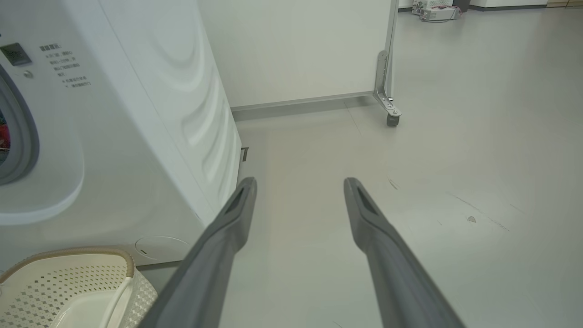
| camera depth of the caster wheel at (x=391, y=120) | 777 mm |
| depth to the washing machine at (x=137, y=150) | 284 mm |
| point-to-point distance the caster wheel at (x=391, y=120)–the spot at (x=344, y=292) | 608 mm |
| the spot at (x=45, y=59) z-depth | 207 mm |
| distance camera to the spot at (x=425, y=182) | 597 mm |
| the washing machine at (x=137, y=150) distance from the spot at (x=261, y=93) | 638 mm |
